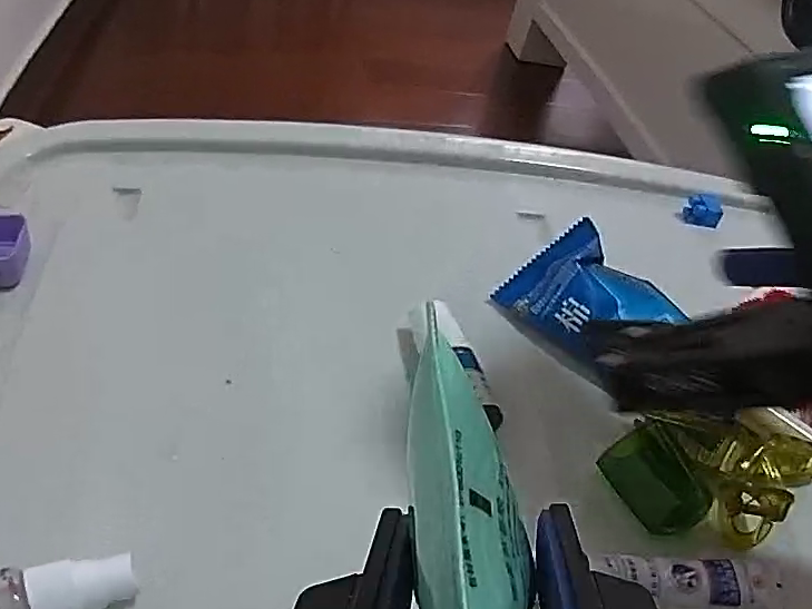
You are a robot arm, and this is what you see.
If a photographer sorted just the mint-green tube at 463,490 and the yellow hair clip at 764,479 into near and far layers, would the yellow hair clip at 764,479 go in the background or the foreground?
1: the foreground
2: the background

2

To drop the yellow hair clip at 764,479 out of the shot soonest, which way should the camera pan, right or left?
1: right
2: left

2

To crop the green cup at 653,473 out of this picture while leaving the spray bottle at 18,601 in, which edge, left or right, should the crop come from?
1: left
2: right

2

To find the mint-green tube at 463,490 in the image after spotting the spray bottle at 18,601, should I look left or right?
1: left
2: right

2

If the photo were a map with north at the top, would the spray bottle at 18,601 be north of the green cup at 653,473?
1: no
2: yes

1

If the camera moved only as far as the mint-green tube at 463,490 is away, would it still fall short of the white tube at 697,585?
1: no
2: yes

2

